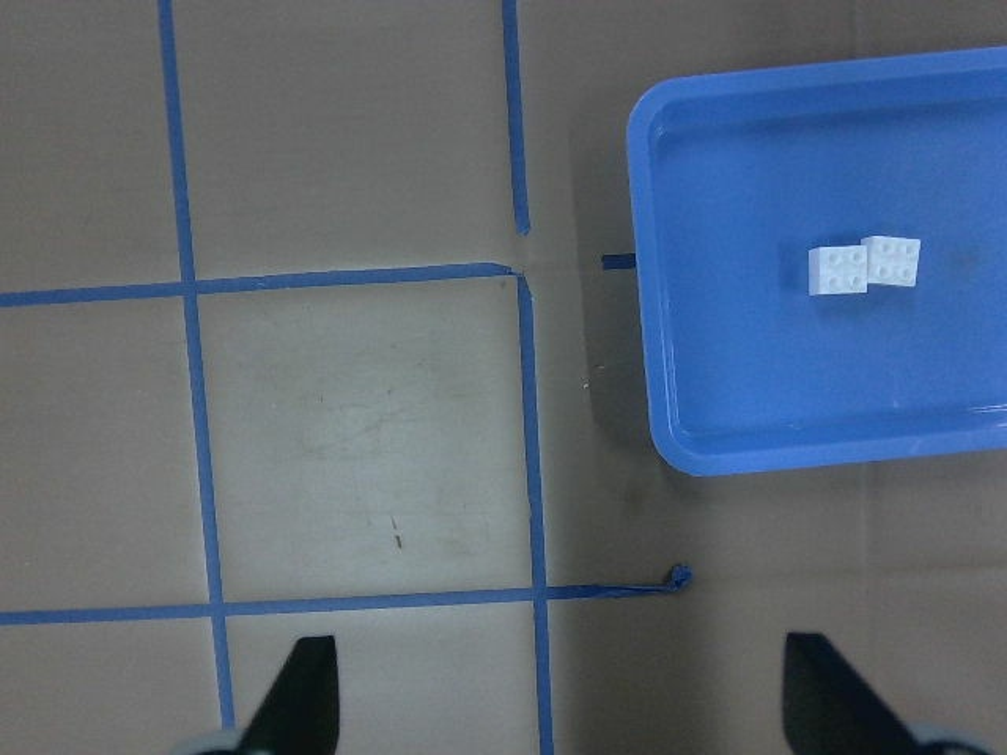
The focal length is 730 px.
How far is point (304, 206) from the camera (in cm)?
52.2
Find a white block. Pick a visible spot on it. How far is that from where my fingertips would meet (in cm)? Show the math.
Where the fingertips would meet: pixel (564, 641), depth ≈ 16.0 cm
White block: pixel (837, 268), depth ≈ 49.6 cm
Forward = object depth - fingertip depth = 49.6 - 16.0 = 33.6 cm
Right of the fingertips ≈ 21.2 cm
Down from the fingertips ≈ -13.2 cm
Straight-line distance = √(forward² + right² + down²) = √(33.6² + 21.2² + (-13.2)²) = 41.9 cm
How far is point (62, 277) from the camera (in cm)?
52.9
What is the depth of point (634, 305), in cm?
52.3
